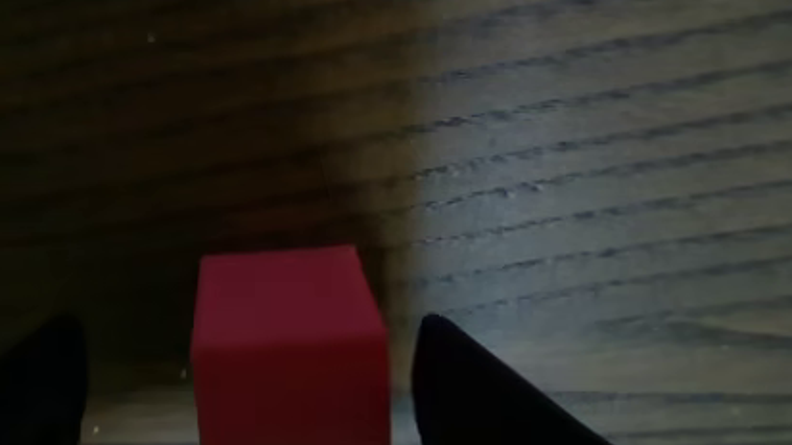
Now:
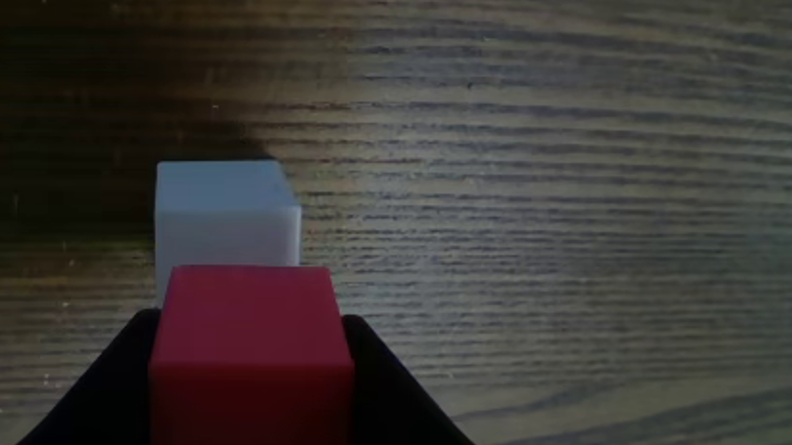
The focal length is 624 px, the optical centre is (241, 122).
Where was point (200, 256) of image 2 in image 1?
moved
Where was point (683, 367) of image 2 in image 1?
out of view
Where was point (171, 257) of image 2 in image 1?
moved
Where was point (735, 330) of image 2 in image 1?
out of view
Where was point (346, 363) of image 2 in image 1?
on the gripper
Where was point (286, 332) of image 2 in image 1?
on the gripper
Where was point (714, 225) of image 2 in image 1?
out of view
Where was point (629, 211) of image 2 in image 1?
out of view
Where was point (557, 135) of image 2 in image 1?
out of view
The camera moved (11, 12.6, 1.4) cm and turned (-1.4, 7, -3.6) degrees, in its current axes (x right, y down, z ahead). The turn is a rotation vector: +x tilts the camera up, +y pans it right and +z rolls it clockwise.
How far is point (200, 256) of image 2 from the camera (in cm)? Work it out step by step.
Same point in image 1: it moved, so can't triangulate
Estimated depth ~ 10.9 cm
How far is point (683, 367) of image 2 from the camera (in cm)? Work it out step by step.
Same point in image 1: out of view, so can't triangulate
Estimated depth ~ 16.2 cm
